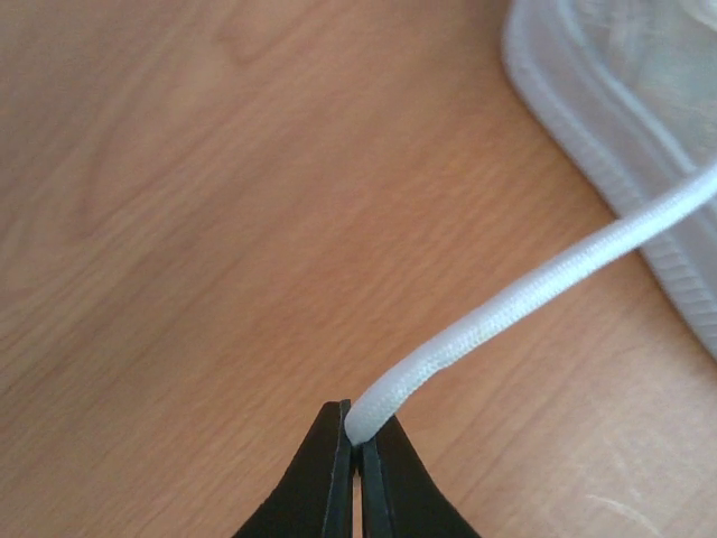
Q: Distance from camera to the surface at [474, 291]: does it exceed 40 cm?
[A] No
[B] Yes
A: A
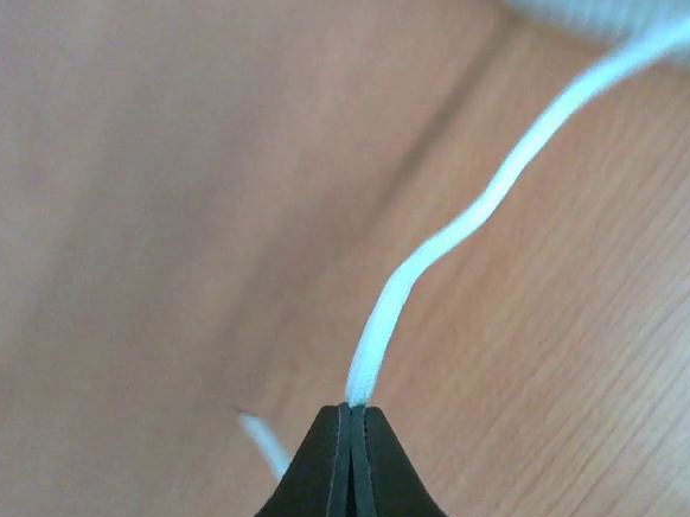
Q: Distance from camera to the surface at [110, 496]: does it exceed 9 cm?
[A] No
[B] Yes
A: B
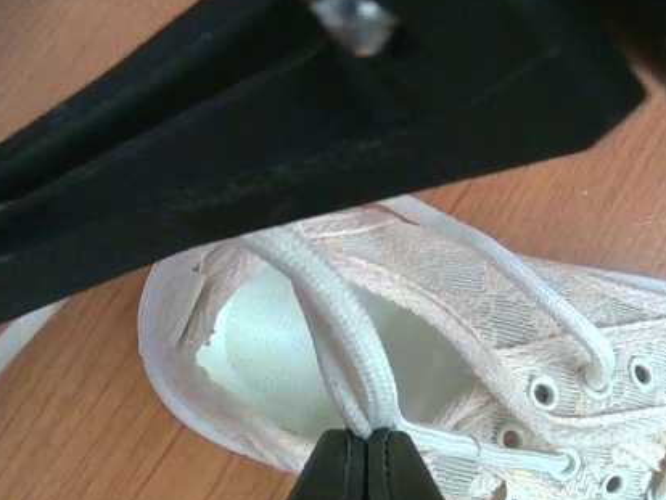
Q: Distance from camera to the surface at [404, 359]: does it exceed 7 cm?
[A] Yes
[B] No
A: A
